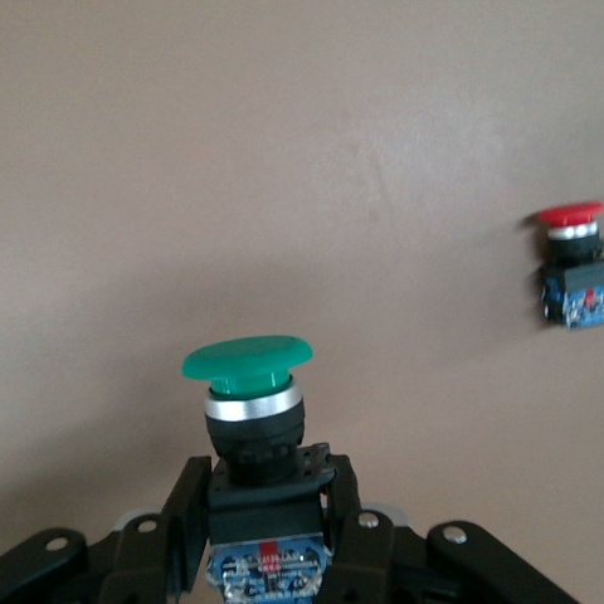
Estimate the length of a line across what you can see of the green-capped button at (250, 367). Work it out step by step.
Real span ≈ 3.1 cm
Edge pixels: (183, 367), (290, 367)
Span in the image = 290 - 183 = 107 px
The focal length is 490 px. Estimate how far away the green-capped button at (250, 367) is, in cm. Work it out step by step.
Distance = focal length * real span / span in the image = 490 * 3.1 / 107 = 14.2 cm
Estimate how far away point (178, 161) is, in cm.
31.3
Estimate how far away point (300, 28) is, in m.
0.304
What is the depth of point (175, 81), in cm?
30.6
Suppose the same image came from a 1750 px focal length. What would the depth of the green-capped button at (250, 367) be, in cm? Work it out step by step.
Distance = focal length * real span / span in the image = 1750 * 3.1 / 107 = 50.7 cm
